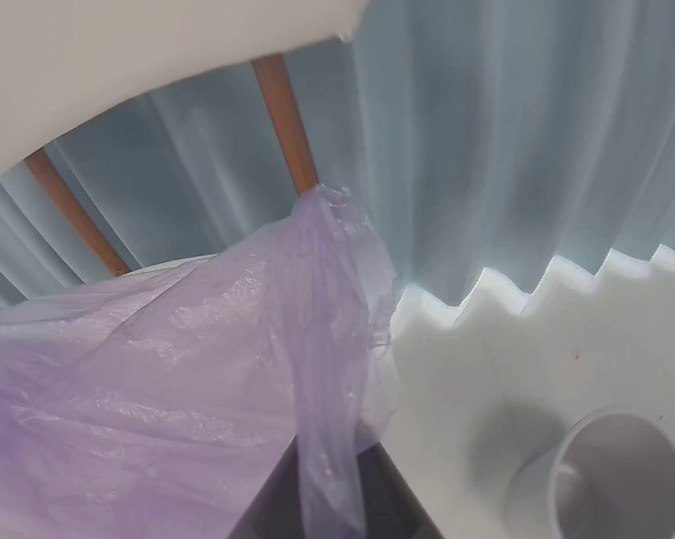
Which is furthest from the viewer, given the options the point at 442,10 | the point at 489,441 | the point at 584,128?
the point at 489,441

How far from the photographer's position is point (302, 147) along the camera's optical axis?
0.940 feet

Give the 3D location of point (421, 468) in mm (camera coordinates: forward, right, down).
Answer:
(507, 160, 377)

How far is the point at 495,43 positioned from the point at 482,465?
67.4 cm

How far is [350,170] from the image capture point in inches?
17.11

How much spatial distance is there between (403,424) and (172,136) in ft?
2.173

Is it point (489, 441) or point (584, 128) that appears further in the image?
point (489, 441)

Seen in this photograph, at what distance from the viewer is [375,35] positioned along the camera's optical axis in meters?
0.296

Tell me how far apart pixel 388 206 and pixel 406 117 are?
0.146 metres

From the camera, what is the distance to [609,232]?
0.590 meters

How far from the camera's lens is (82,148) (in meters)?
0.319

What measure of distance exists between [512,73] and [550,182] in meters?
0.244

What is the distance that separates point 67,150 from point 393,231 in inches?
21.35

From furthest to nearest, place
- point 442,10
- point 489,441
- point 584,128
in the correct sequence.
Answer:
point 489,441, point 584,128, point 442,10

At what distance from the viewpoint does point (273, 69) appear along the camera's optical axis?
0.733ft

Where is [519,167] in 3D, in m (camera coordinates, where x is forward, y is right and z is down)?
(0.518, 0.351, -0.193)

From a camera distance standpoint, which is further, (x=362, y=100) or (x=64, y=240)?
(x=64, y=240)

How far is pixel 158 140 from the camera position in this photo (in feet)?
1.294

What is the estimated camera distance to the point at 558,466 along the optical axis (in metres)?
0.280

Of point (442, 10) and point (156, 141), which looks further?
point (156, 141)

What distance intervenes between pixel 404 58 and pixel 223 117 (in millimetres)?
262

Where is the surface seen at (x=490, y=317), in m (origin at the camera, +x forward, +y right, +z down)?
(0.700, 0.376, 0.119)

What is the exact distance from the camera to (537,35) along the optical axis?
13.38 inches
